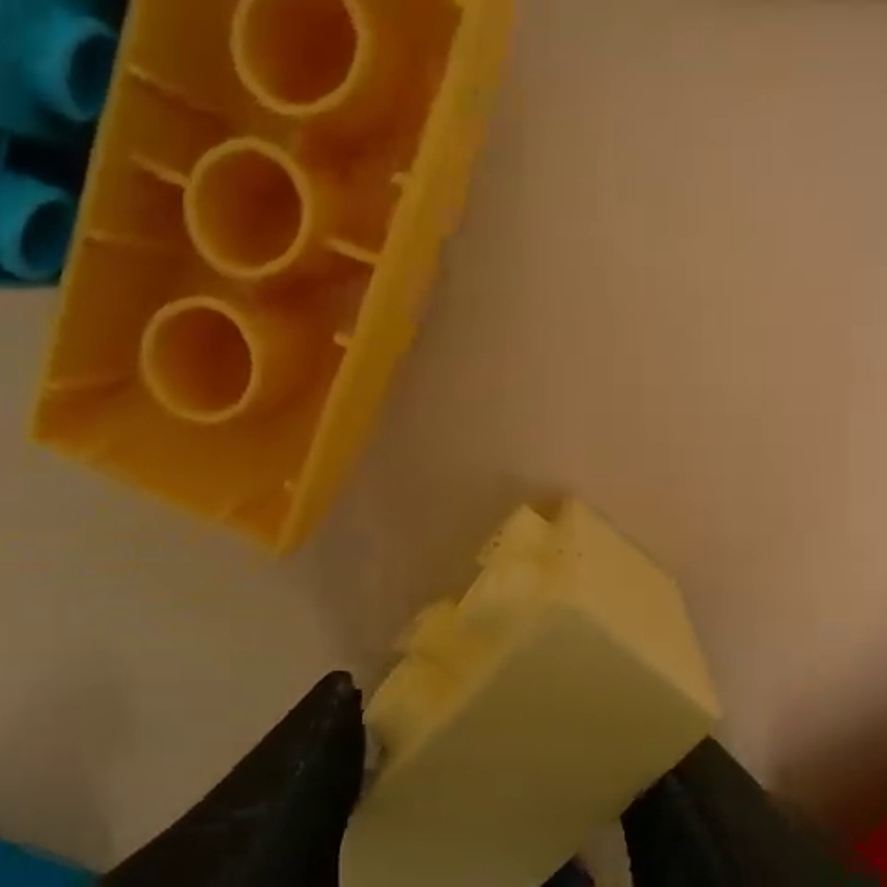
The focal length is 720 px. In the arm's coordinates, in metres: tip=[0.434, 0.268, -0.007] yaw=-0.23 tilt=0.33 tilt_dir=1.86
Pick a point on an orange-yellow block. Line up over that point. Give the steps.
Orange-yellow block: at (154, 379)
Where the gripper would land: (485, 712)
Offset right in the image ≈ -0.033 m
Offset up in the image ≈ 0.045 m
Image right, in the arm's axes = (cos(yaw), sin(yaw)) = (cos(-0.23), sin(-0.23)) = (0.974, -0.228)
Image up, in the arm's axes = (-sin(yaw), cos(yaw)) = (0.228, 0.974)
Move = offset right × image right + offset up × image up = -0.033 × (0.974, -0.228) + 0.045 × (0.228, 0.974) = (-0.022, 0.051) m
New position = tip + move = (0.434, 0.268) + (-0.022, 0.051) = (0.412, 0.319) m
Length of the move = √((-0.022)² + 0.051²) = 0.056 m
Already lined up (within 0.02 m)? 0.056 ≥ 0.02, so no
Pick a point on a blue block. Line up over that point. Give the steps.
Blue block: at (13, 185)
Where the gripper would land: (485, 712)
Offset right in the image ≈ -0.044 m
Offset up in the image ≈ 0.064 m
Image right, in the arm's axes = (cos(yaw), sin(yaw)) = (cos(-0.23), sin(-0.23)) = (0.974, -0.228)
Image up, in the arm's axes = (-sin(yaw), cos(yaw)) = (0.228, 0.974)
Move = offset right × image right + offset up × image up = -0.044 × (0.974, -0.228) + 0.064 × (0.228, 0.974) = (-0.028, 0.072) m
New position = tip + move = (0.434, 0.268) + (-0.028, 0.072) = (0.406, 0.340) m
Length of the move = √((-0.028)² + 0.072²) = 0.077 m
Already lined up (within 0.02 m)? 0.077 ≥ 0.02, so no
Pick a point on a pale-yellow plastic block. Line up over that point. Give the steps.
Pale-yellow plastic block: at (549, 693)
Where the gripper would land: (485, 712)
Offset right in the image ≈ 0.010 m
Offset up in the image ≈ 0.016 m
Image right, in the arm's axes = (cos(yaw), sin(yaw)) = (cos(-0.23), sin(-0.23)) = (0.974, -0.228)
Image up, in the arm's axes = (-sin(yaw), cos(yaw)) = (0.228, 0.974)
Move = offset right × image right + offset up × image up = 0.010 × (0.974, -0.228) + 0.016 × (0.228, 0.974) = (0.013, 0.013) m
New position = tip + move = (0.434, 0.268) + (0.013, 0.013) = (0.447, 0.281) m
Length of the move = √(0.013² + 0.013²) = 0.018 m
Already lined up (within 0.02 m)? 0.018 < 0.02, so yes
